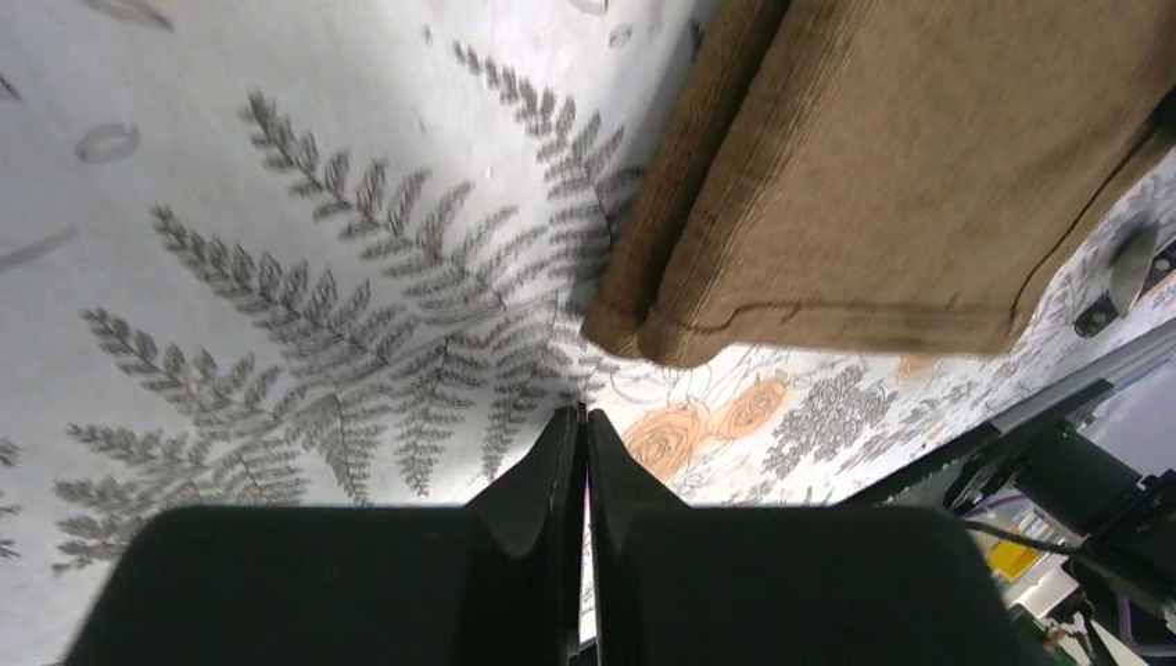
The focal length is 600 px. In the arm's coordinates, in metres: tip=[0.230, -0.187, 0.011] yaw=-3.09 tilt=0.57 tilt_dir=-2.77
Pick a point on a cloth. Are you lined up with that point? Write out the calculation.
Cloth: at (940, 139)
Spot straight below the gripper: (577, 409)
Gap right in the picture: about 0.102 m
Gap up in the picture: about 0.053 m
Picture right, in the arm's axes = (cos(yaw), sin(yaw)) = (cos(-3.09), sin(-3.09)) = (-0.999, -0.052)
Picture up, in the arm's axes = (-sin(yaw), cos(yaw)) = (0.052, -0.999)
Move = gap right * picture right + gap up * picture up = 0.102 * (-0.999, -0.052) + 0.053 * (0.052, -0.999) = (-0.099, -0.058) m
Goal = tip + move = (0.230, -0.187) + (-0.099, -0.058) = (0.131, -0.245) m
Length of the move = sqrt((-0.099)^2 + (-0.058)^2) = 0.115 m
Lined up (within 0.02 m)? 0.115 >= 0.02, so no
